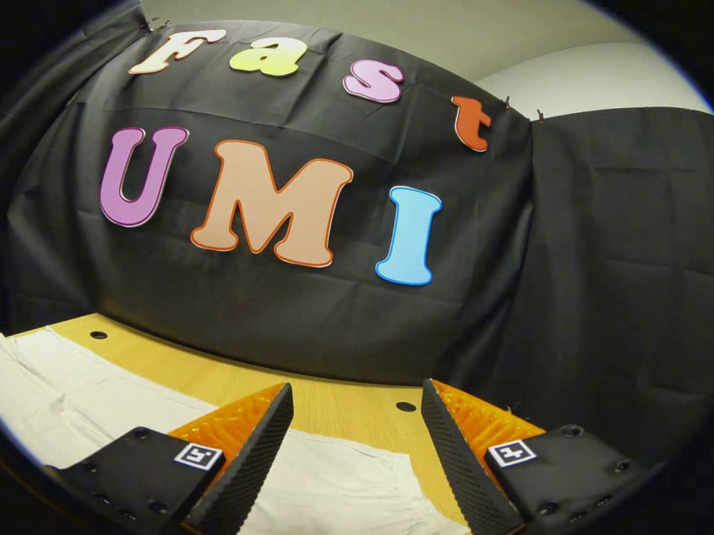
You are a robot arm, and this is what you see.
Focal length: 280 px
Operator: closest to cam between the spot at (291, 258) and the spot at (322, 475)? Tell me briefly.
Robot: Should be the spot at (322, 475).
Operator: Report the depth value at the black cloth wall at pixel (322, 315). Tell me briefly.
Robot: Its depth is about 25.6 inches.
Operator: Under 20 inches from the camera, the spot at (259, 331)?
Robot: Nope
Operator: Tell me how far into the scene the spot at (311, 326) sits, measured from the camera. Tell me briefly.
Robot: Its depth is about 25.4 inches.
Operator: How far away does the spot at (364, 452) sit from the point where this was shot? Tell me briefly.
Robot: 14.5 inches.
